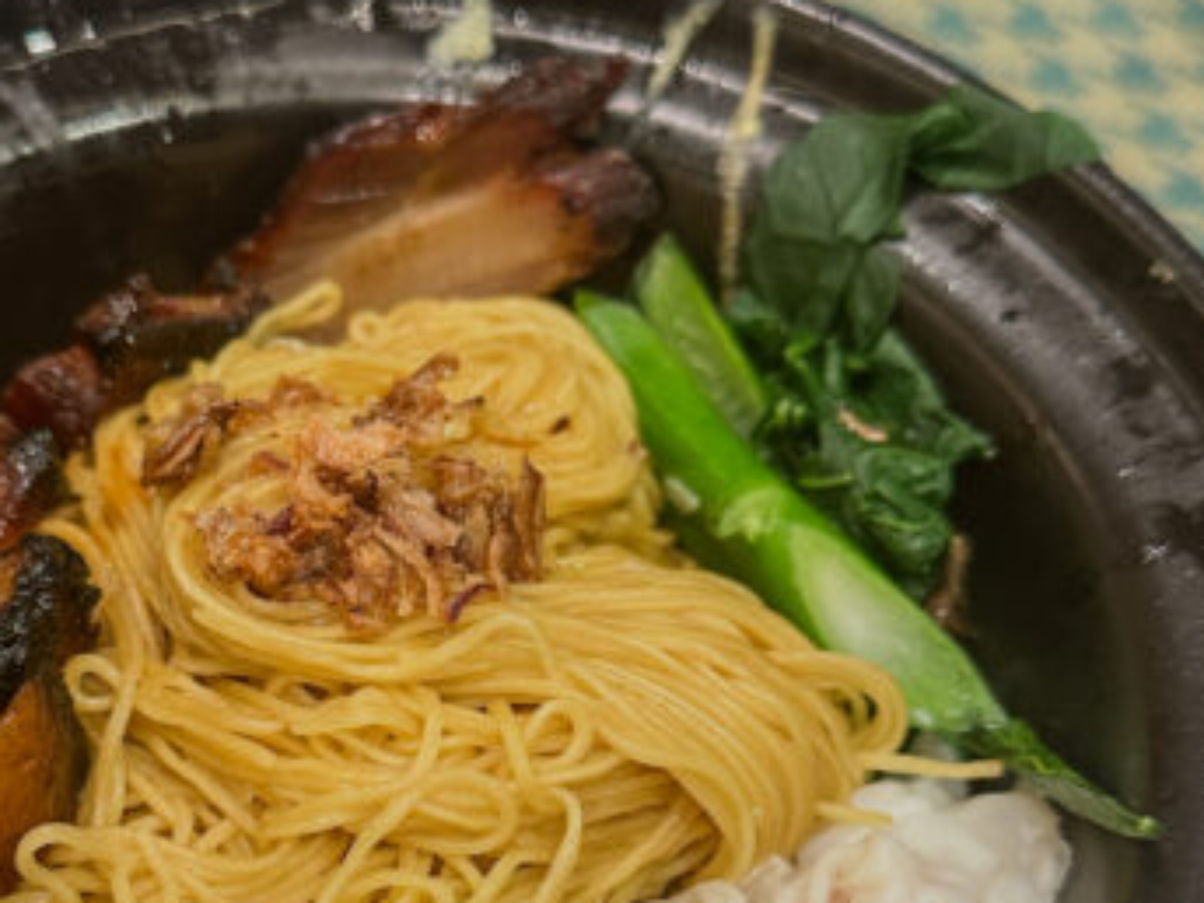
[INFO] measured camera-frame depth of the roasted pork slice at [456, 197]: 0.332 m
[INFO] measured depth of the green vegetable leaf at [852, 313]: 0.317 m
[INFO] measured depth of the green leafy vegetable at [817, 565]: 0.311 m
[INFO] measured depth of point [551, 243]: 0.333 m
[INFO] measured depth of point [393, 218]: 0.336 m
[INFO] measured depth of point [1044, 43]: 0.433 m
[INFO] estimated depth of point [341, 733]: 0.296 m
